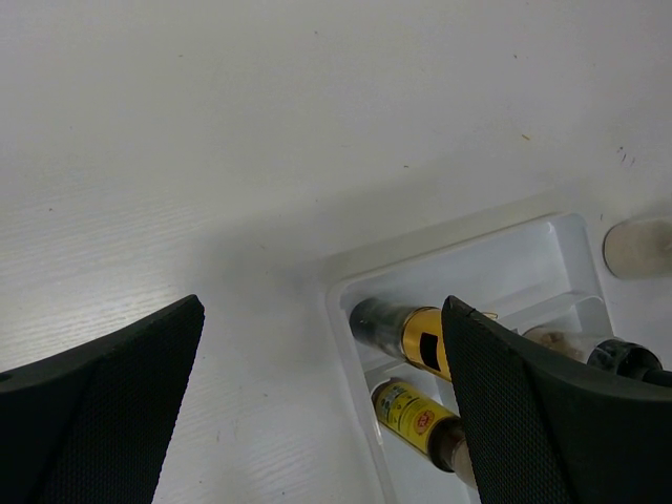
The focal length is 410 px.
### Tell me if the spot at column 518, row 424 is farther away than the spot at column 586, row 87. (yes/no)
no

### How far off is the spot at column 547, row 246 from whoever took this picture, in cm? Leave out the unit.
43.8

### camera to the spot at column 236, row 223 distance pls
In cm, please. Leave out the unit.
35.1

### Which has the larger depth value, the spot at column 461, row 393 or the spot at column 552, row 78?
spot at column 552, row 78

